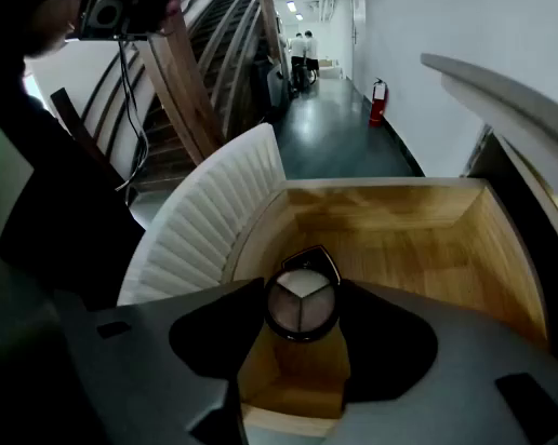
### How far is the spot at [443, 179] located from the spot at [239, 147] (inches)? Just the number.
9.4

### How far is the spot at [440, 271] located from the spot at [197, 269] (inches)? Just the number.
11.7

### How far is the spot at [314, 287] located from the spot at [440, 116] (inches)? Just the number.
42.1

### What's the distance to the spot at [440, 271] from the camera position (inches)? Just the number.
6.6

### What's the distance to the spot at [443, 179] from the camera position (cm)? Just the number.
13.6

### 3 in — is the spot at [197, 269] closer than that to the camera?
No.

